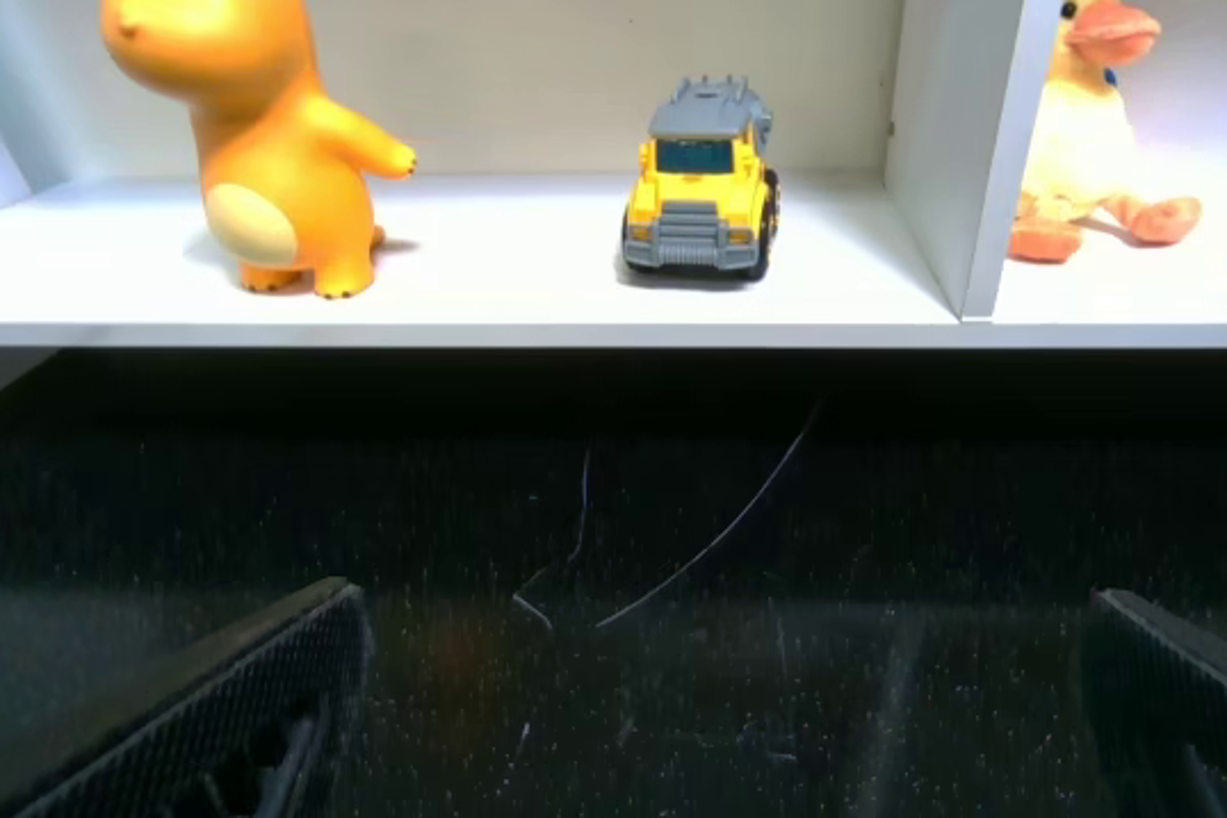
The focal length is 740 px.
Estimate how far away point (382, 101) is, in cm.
43.9
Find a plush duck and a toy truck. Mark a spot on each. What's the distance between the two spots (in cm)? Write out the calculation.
Plush duck: at (1082, 172), depth ≈ 34.4 cm
Toy truck: at (701, 217), depth ≈ 30.5 cm
Difference in the image plane ≈ 18.3 cm
Depth difference = 34.4 - 30.5 = 3.9 cm
Straight-line distance = sqrt(difference in the image plane^2 + depth difference^2) = sqrt(18.3^2 + 3.9^2) = 18.7 cm
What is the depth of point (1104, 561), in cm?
31.3
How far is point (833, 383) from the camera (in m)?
0.44
